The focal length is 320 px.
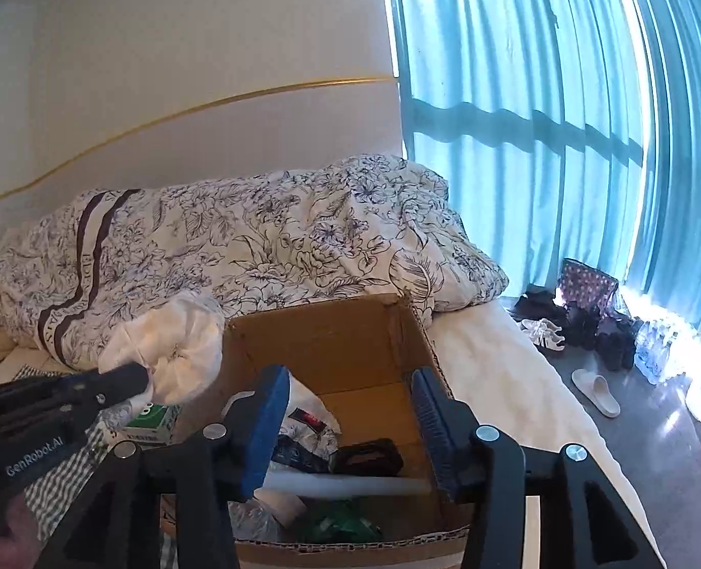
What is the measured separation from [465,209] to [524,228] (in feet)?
1.111

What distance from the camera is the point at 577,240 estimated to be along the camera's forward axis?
56.76 inches

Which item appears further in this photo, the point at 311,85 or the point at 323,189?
the point at 311,85

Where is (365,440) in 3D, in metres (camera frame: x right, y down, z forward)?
(0.018, 0.187, 0.347)

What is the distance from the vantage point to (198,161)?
1118 millimetres

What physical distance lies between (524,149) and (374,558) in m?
1.522

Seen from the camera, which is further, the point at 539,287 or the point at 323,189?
the point at 539,287

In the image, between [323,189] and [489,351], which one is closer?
[489,351]

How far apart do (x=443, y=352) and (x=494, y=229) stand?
1109 millimetres

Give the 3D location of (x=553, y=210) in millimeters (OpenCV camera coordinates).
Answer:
(1015, -374, 1312)

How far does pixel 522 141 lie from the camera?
1169 mm

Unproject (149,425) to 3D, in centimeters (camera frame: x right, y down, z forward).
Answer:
(-25.3, 17.5, 30.8)

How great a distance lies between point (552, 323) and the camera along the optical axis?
1.337 meters

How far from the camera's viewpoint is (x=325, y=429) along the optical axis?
0.968ft

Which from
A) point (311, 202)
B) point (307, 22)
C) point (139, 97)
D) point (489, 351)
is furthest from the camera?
point (139, 97)

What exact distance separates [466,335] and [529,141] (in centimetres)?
116.9

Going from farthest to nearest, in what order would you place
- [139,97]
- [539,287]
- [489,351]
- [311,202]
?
[539,287] > [139,97] > [311,202] > [489,351]

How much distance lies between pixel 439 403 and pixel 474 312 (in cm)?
50.1

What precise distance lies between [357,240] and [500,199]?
41.11 inches

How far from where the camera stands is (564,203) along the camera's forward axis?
1.308 meters

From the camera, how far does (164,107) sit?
101.2 cm

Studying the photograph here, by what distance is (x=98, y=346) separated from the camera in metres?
0.494

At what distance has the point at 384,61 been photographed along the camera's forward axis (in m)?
0.994
